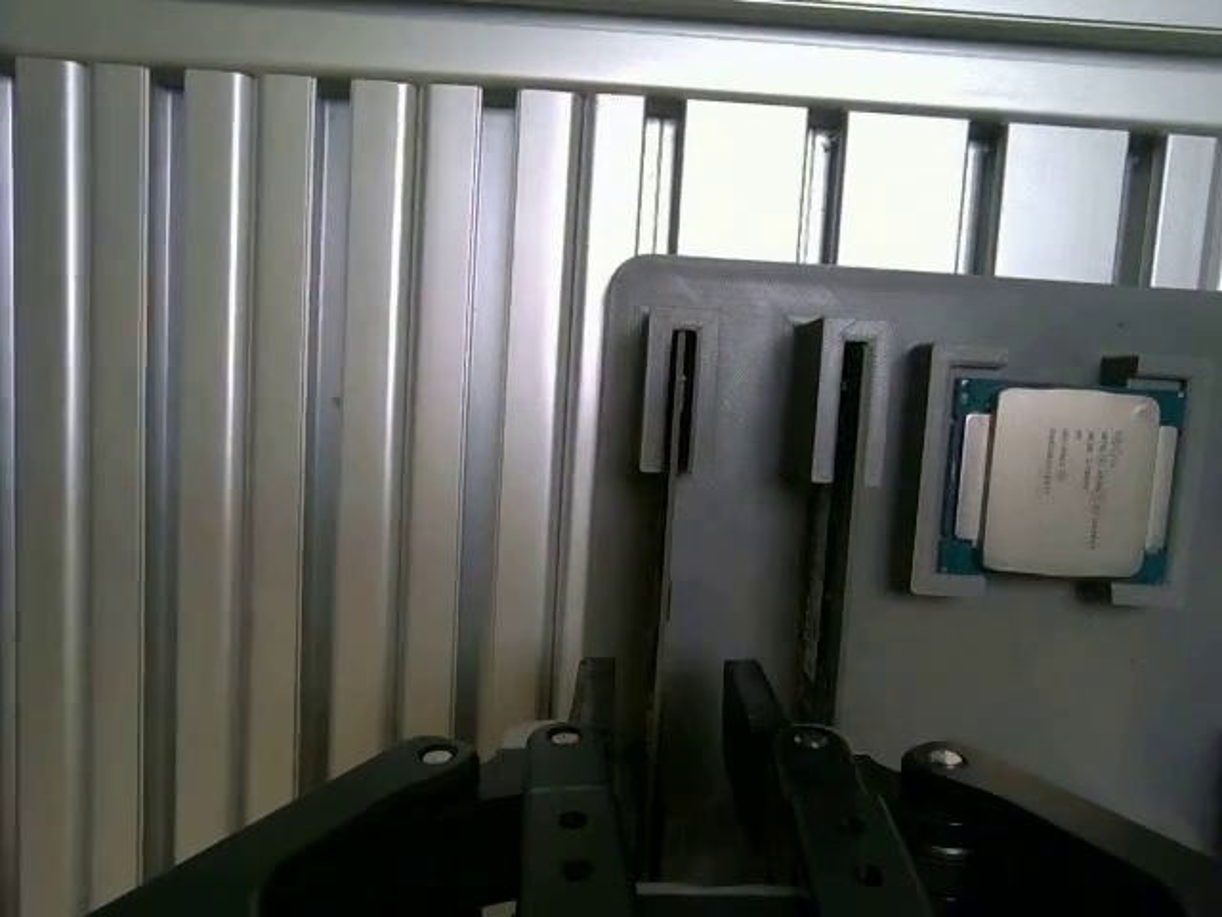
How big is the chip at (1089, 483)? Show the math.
Actual span ≈ 5.1 cm
Edge pixels: (948, 474), (1171, 489)
Apparent span = sqrt((1171 - 948)^2 + (489 - 474)^2) = 224 px
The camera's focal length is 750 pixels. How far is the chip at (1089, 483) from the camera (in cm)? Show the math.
Depth = focal length * actual span / apparent span = 750 * 5.1 / 224 = 17.1 cm
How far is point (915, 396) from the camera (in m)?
0.18
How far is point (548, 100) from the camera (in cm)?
18.2
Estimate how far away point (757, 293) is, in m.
0.18
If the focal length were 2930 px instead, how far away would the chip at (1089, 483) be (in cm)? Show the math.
Depth = focal length * actual span / apparent span = 2930 * 5.1 / 224 = 66.7 cm
